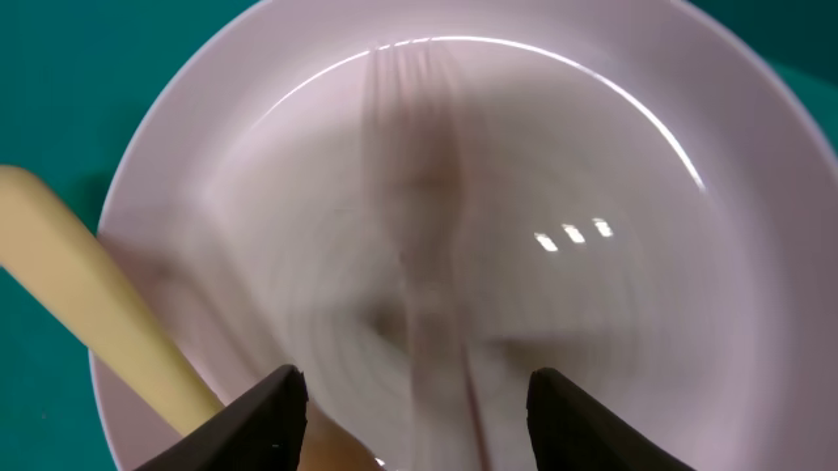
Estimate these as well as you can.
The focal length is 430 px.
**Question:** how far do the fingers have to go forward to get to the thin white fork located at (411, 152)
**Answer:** around 4.5 cm

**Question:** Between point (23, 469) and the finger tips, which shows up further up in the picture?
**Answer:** the finger tips

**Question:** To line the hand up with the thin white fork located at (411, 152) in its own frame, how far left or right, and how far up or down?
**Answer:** 0.1 cm left and 4.3 cm up

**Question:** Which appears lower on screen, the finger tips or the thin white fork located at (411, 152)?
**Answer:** the finger tips

